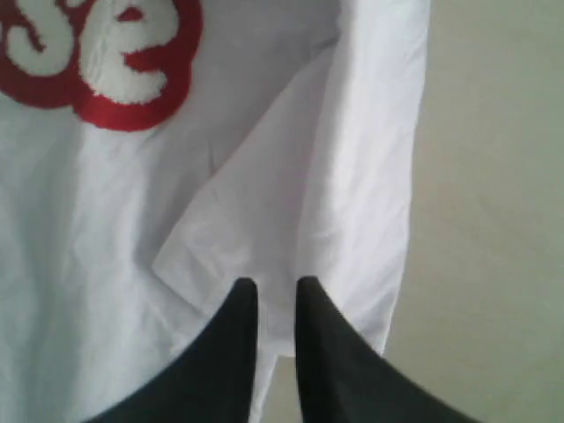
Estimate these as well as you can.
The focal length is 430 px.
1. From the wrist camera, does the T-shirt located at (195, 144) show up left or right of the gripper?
left
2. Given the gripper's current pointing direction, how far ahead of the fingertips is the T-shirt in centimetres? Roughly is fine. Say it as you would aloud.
nine centimetres
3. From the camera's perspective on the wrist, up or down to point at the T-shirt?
up
